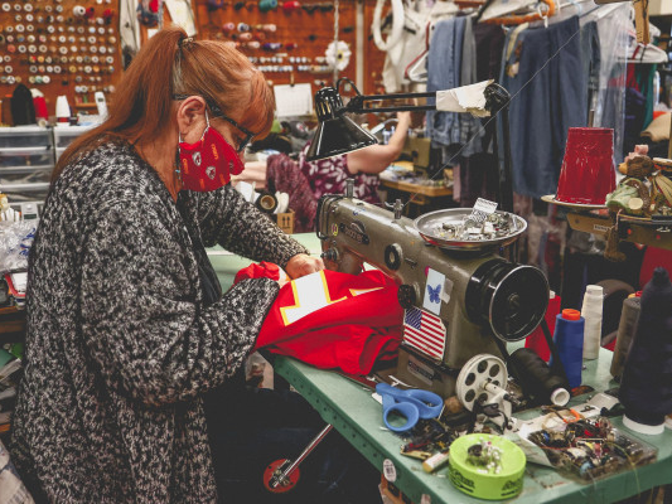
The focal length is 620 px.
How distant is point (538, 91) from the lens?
137 inches

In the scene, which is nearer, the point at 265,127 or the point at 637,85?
the point at 265,127

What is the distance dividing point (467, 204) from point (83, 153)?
3.04 meters

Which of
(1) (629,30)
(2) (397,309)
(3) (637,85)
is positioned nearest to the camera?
(2) (397,309)

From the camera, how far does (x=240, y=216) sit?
2119mm

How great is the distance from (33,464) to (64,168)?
659 millimetres

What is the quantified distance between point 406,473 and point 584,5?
307 cm

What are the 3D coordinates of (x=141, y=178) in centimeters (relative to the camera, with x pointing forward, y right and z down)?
(132, -41, -16)

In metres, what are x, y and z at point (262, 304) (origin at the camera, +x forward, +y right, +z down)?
(1.41, -0.17, 0.12)

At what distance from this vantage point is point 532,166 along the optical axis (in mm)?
3608

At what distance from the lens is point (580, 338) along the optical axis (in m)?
1.37

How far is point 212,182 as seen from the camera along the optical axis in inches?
58.7

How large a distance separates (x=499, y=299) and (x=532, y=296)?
4.1 inches

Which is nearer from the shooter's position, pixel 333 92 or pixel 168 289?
pixel 168 289

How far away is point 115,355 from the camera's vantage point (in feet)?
3.99

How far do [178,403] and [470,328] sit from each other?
65 cm

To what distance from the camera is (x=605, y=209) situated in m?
1.55

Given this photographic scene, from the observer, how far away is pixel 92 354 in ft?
4.20

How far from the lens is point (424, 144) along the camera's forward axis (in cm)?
452

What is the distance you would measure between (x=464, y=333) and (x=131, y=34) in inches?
193

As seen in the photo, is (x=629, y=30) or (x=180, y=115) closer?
(x=180, y=115)

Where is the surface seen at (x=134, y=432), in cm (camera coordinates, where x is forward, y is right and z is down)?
(131, -43, 38)

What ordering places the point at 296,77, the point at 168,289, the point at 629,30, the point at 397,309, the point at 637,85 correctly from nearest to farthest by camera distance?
the point at 168,289 < the point at 397,309 < the point at 629,30 < the point at 637,85 < the point at 296,77
